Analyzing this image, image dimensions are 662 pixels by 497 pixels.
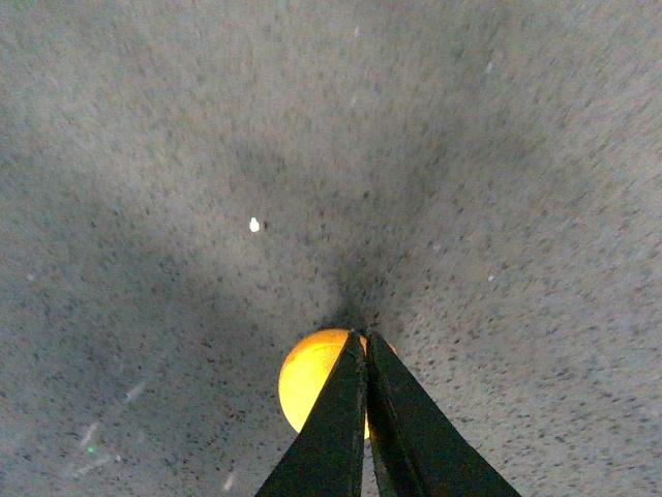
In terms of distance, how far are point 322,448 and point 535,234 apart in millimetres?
171

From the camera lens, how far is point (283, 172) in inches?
8.58

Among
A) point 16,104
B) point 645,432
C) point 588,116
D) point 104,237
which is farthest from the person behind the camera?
point 16,104

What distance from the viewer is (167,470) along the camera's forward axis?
204mm

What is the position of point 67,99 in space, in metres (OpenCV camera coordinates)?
(-0.159, -0.092, 0.245)

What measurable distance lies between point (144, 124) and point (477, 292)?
20.2cm

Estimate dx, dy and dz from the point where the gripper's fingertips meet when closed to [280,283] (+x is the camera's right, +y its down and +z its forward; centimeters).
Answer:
(-3.3, -0.8, 10.7)

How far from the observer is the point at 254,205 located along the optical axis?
21.7 centimetres

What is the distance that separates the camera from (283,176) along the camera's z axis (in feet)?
0.71

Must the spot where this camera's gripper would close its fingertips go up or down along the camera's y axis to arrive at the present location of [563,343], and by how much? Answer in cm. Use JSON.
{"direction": "down", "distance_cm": 1.9}

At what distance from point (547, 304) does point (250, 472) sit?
6.38 inches

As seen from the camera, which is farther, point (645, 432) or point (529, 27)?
point (529, 27)

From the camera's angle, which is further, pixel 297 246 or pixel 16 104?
pixel 16 104

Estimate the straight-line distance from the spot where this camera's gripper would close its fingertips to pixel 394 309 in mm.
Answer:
101

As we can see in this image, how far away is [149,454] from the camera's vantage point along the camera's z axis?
0.21 metres

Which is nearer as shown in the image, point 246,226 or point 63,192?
point 246,226

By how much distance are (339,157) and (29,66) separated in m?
0.21

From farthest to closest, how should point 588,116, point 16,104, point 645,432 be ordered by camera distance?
1. point 16,104
2. point 588,116
3. point 645,432

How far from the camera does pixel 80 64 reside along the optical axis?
0.25 m

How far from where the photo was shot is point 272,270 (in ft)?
0.69

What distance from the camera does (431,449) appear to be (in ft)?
0.21

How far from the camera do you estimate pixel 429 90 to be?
0.710ft

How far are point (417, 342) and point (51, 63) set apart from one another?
10.72 inches

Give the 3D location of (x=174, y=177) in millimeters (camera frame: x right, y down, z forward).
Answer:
(-86, -42, 225)

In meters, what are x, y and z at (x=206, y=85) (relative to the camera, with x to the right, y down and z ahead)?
(-0.071, -0.095, 0.232)

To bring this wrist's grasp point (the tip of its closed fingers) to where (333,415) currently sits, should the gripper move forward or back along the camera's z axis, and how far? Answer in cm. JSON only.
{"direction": "back", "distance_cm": 2.9}

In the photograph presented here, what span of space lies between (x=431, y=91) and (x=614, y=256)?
121mm
